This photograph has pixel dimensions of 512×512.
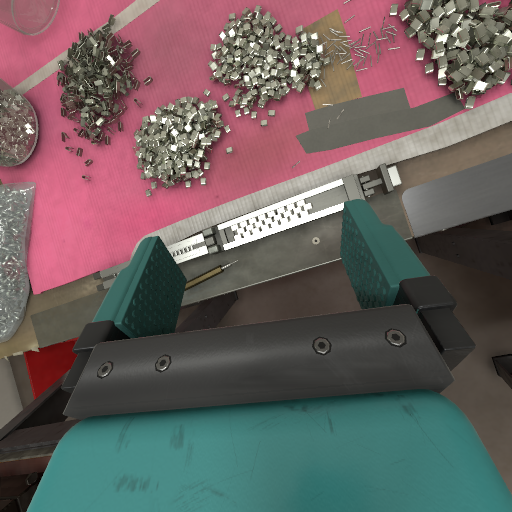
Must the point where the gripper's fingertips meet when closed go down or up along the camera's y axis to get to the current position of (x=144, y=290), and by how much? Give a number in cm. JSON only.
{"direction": "down", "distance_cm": 2.1}

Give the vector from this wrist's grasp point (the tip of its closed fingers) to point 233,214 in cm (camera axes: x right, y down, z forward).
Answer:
(-2.3, -3.8, 11.5)

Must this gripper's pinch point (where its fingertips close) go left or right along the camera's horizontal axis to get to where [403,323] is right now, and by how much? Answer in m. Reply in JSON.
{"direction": "right", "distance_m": 0.038}

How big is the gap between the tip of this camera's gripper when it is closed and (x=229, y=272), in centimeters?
12.8

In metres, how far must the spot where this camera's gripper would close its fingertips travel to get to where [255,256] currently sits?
0.115

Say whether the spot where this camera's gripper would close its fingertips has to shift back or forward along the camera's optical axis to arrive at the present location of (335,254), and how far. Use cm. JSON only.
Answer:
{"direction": "forward", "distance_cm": 9.6}

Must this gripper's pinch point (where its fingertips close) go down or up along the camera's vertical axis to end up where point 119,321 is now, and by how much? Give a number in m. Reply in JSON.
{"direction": "down", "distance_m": 0.030}

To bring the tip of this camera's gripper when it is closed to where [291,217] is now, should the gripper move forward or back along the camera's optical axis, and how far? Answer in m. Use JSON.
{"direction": "forward", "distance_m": 0.093}

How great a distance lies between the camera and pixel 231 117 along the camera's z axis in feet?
0.794

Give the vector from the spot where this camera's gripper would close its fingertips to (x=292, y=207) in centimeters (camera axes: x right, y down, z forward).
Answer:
(3.6, -4.1, 9.3)

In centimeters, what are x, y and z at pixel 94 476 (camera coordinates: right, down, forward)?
(-3.4, 4.6, 4.9)

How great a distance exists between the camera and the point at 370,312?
0.063m

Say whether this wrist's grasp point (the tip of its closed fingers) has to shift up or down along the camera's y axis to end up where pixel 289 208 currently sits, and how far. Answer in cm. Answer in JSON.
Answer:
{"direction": "up", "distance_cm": 4.0}

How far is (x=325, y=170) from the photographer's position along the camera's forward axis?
222 mm

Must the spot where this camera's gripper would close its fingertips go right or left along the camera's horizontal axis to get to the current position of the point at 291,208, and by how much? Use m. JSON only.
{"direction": "right", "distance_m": 0.035}

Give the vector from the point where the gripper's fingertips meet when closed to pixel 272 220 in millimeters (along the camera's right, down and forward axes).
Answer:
(17, -29, 98)

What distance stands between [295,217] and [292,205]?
12 mm

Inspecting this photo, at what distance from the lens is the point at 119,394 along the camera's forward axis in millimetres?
61
